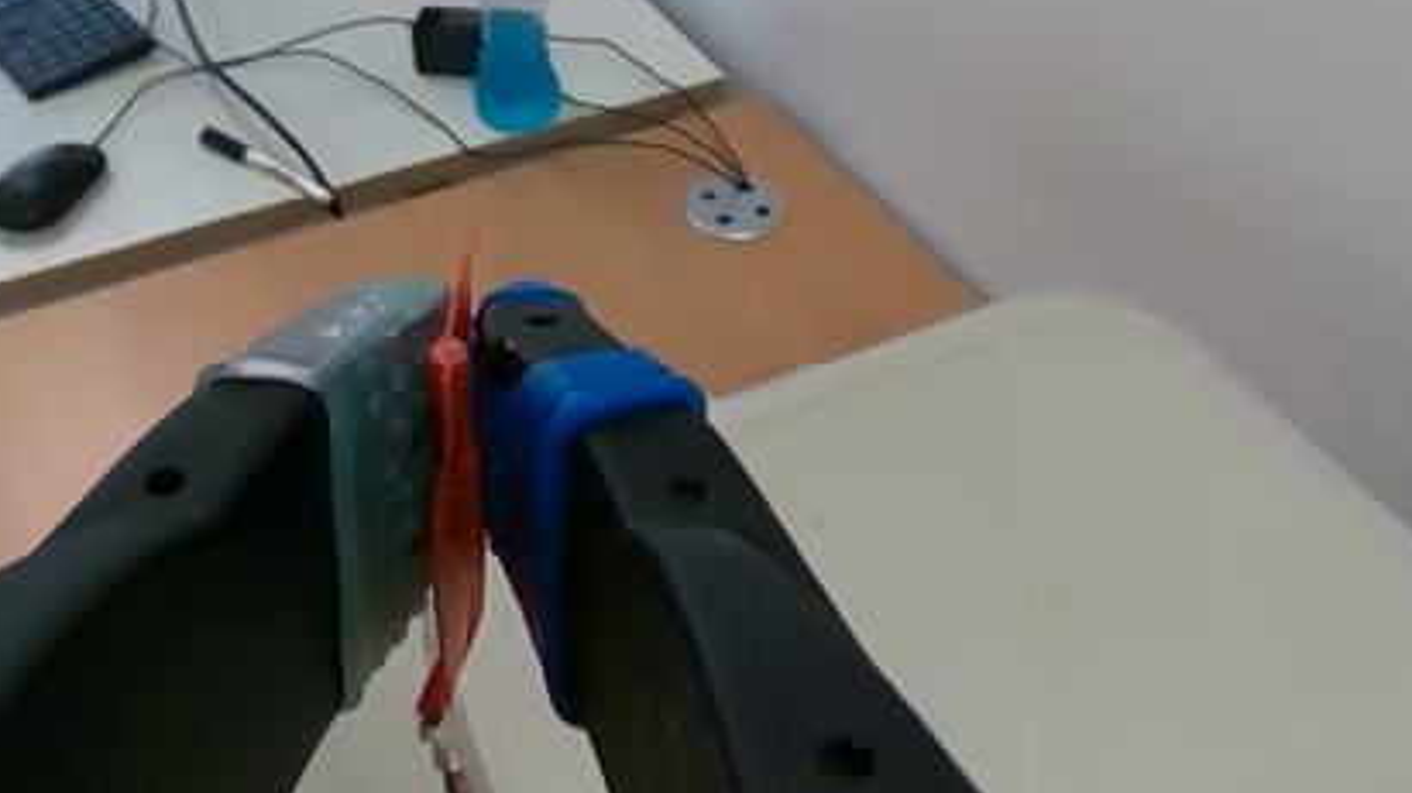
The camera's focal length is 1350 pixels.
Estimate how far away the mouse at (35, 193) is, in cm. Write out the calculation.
Real size ≈ 9.1 cm
Edge pixels: (0, 229), (85, 144)
Size in pixels = sqrt((85 - 0)^2 + (229 - 144)^2) = 120 px
Depth = focal length * real size / size in pixels = 1350 * 9.1 / 120 = 102.4 cm
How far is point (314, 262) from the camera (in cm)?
95.1
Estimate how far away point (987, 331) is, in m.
0.593
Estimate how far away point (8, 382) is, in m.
0.863
